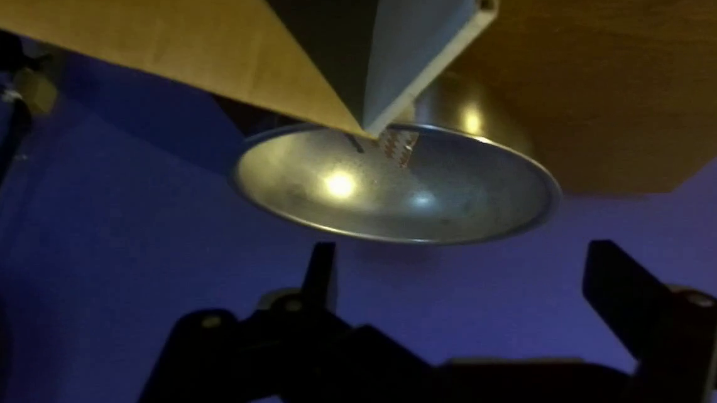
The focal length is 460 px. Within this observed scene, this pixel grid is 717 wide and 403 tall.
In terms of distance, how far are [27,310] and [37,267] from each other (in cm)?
4.4

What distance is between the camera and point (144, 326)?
452mm

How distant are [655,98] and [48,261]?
557 millimetres

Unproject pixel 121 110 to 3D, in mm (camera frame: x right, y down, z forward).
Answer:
(-276, -106, 549)

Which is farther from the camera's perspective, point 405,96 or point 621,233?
point 621,233

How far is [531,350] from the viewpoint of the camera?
15.55 inches

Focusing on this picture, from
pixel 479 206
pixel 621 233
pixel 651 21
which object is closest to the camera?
pixel 651 21

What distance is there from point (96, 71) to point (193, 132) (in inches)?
6.39

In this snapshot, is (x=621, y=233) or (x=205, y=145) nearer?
(x=621, y=233)

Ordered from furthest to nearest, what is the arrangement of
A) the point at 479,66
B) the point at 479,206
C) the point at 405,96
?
the point at 479,206
the point at 479,66
the point at 405,96

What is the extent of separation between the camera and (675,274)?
408 millimetres

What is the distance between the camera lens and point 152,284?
1.527ft

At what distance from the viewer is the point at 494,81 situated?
0.912 feet

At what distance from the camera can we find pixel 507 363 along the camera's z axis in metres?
0.096

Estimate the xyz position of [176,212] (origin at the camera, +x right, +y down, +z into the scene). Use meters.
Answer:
(-0.191, 0.012, 0.492)

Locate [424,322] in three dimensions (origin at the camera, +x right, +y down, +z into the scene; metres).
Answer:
(0.059, 0.109, 0.411)

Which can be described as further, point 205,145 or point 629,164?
point 205,145

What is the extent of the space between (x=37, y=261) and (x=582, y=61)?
0.532 meters

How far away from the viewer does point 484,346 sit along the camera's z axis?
39.9cm

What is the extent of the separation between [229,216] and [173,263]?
0.071 meters

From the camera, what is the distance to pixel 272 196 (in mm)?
318

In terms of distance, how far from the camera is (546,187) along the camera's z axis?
0.274m

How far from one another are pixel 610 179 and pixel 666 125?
100mm
